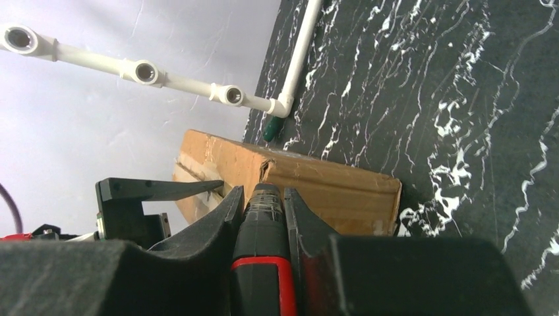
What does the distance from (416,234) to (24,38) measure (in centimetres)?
55.1

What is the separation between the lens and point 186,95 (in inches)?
30.77

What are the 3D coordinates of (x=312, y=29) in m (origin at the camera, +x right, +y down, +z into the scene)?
(0.066, -0.267, 0.580)

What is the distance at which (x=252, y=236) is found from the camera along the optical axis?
97 mm

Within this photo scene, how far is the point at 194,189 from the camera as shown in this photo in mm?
321

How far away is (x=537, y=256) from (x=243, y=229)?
27.0 centimetres

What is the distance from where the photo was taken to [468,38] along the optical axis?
0.316 m

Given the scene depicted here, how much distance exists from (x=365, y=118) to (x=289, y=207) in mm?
348

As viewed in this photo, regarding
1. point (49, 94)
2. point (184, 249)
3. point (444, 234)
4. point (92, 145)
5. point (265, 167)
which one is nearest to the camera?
point (184, 249)

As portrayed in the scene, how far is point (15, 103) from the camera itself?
24.86 inches

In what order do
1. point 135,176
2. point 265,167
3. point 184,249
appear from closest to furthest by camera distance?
point 184,249
point 265,167
point 135,176

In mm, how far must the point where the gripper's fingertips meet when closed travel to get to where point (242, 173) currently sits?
133

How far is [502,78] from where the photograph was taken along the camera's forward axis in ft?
0.918

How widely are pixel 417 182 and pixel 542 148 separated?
0.394 feet

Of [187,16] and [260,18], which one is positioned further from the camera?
[260,18]

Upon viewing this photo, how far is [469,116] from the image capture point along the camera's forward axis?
0.301 m

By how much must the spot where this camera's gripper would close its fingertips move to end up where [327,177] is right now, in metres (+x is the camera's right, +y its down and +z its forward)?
(0.054, -0.002, 0.125)

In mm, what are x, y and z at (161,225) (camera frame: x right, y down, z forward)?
(-143, 78, 343)

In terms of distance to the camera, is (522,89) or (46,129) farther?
(46,129)

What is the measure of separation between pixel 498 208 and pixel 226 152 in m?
0.277

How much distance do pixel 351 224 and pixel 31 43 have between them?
465 mm

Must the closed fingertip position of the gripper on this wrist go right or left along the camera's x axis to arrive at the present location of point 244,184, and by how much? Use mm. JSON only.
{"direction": "left", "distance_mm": 27}

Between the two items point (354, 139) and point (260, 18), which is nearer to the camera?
point (354, 139)

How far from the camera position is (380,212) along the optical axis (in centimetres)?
32.1

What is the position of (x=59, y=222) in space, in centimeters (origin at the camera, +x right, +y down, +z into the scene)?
(-57.8, 16.3, 74.1)

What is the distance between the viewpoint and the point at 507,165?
0.264 m

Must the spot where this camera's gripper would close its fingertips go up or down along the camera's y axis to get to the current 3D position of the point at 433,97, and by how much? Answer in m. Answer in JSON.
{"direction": "up", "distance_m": 0.094}
